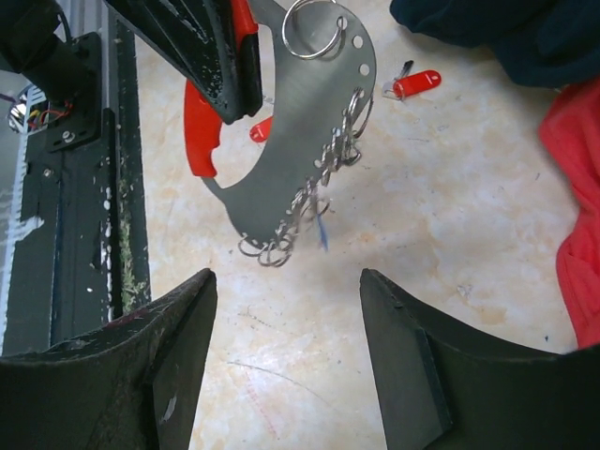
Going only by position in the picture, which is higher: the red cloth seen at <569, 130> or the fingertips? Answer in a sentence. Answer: The red cloth seen at <569, 130> is higher in the picture.
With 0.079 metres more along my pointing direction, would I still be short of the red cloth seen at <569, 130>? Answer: Yes
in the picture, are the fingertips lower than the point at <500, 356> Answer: No.
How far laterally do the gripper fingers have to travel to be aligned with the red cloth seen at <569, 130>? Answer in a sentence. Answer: The lateral shift required before the jaws line up with the red cloth seen at <569, 130> is 20.8 centimetres to the right.
